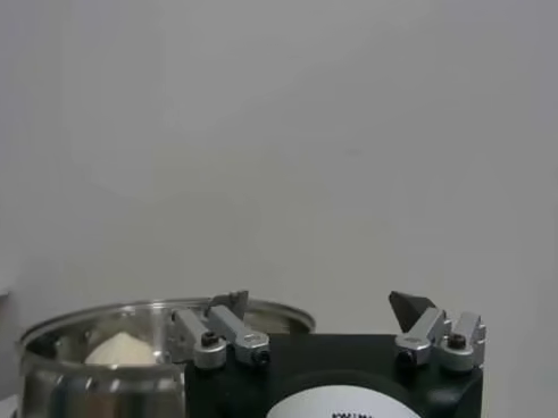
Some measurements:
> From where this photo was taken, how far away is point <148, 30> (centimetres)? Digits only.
80.4
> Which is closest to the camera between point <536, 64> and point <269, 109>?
point <536, 64>
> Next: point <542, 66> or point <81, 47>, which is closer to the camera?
point <542, 66>
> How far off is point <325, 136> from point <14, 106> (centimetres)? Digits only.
77.5
